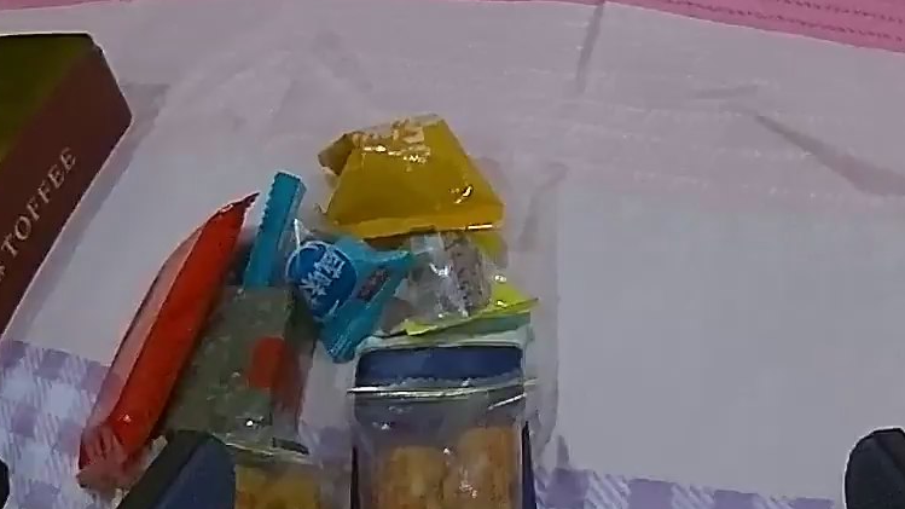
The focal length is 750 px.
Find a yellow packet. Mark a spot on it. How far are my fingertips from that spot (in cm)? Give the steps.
Where the fingertips would meet: pixel (543, 425), depth ≈ 12.9 cm
Yellow packet: pixel (407, 178), depth ≈ 23.4 cm
Forward = object depth - fingertip depth = 23.4 - 12.9 = 10.5 cm
Right of the fingertips ≈ -4.2 cm
Down from the fingertips ≈ -5.0 cm
Distance = √(forward² + right² + down²) = √(10.5² + (-4.2)² + (-5.0)²) = 12.4 cm
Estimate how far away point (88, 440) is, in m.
0.19
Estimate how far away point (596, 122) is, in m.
0.28
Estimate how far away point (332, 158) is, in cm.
25.6
